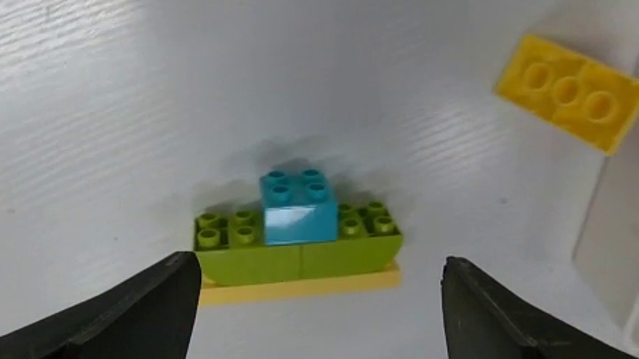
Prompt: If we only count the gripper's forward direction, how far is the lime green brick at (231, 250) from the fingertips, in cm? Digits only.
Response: 5.5

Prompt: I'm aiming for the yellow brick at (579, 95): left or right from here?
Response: right

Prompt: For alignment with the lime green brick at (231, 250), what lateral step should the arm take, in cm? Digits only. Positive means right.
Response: -4.0

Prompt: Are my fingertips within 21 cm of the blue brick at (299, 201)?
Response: yes

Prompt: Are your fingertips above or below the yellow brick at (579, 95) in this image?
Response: below

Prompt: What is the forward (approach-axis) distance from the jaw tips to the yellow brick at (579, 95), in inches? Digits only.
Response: 4.1

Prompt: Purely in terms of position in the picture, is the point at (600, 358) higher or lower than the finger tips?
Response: lower

